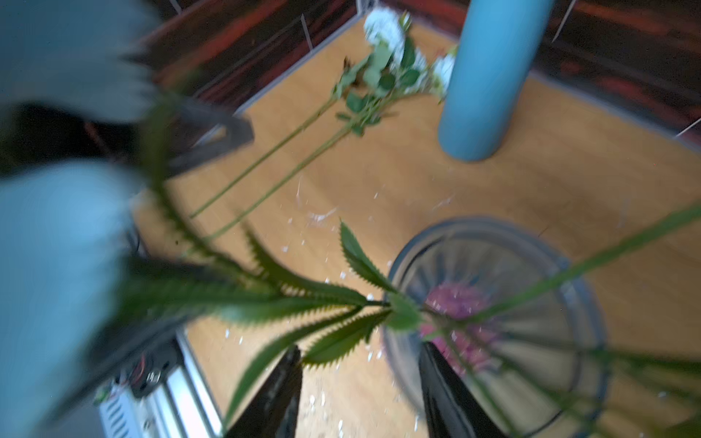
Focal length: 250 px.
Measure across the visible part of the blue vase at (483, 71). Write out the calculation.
Real size: about 8.0 cm
Endpoints: (455, 63), (522, 84)
Size in the image = sqrt((522 - 455)^2 + (84 - 63)^2) = 70 px
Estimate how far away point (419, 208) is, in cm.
38.2
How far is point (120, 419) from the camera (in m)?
0.330
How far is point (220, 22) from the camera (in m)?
0.486
